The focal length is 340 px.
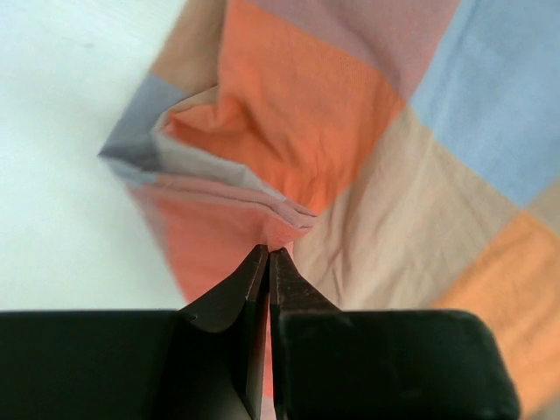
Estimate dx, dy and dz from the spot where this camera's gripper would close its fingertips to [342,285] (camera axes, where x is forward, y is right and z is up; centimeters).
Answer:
(4.2, 3.9, -2.3)

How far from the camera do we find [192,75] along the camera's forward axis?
181 millimetres

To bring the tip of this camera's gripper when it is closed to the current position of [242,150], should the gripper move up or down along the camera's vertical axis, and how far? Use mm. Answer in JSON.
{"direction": "up", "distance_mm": 51}

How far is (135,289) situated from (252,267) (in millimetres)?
134

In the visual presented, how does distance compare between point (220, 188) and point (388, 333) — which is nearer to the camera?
point (388, 333)

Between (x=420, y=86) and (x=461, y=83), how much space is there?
0.024m

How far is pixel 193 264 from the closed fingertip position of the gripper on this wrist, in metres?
0.073

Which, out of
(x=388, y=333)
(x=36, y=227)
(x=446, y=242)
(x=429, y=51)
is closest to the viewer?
(x=388, y=333)

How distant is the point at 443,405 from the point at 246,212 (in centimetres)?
15.6

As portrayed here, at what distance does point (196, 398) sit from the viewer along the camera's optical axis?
4.7 cm

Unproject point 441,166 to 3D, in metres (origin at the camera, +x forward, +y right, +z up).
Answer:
(0.176, 0.082, 0.025)

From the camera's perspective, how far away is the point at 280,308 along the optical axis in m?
0.080

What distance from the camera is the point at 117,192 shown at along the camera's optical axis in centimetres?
20.0

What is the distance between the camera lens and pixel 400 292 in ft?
0.634

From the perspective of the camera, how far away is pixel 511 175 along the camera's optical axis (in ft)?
0.570

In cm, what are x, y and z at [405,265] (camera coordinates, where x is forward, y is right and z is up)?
(18.9, 6.8, -2.8)

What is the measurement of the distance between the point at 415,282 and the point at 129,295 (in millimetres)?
173

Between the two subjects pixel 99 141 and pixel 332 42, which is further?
pixel 99 141

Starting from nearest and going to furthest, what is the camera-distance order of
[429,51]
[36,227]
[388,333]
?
[388,333]
[429,51]
[36,227]

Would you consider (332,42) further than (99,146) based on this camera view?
No

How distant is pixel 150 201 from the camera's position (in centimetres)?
19.5

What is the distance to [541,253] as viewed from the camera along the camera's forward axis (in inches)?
7.08

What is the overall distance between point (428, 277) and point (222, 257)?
0.116 meters

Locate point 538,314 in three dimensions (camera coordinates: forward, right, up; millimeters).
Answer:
(188, 142, -55)

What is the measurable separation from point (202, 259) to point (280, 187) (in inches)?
2.48

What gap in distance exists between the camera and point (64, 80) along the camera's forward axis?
0.187 m

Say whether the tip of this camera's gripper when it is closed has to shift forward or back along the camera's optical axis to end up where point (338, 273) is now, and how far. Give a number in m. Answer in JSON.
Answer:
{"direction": "forward", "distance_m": 0.041}
